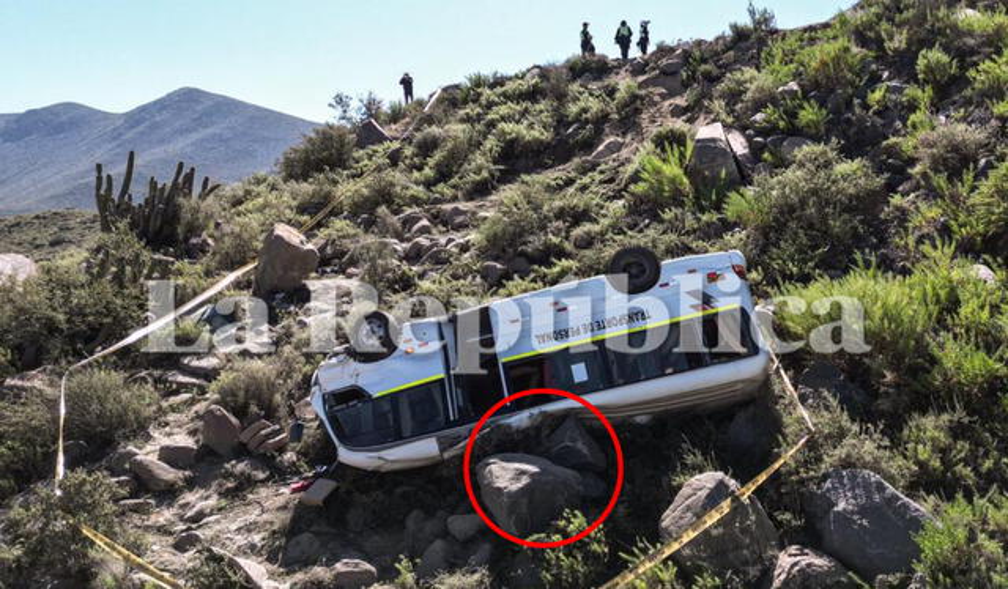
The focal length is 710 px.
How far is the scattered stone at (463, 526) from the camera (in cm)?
746.5
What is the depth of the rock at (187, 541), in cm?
794.7
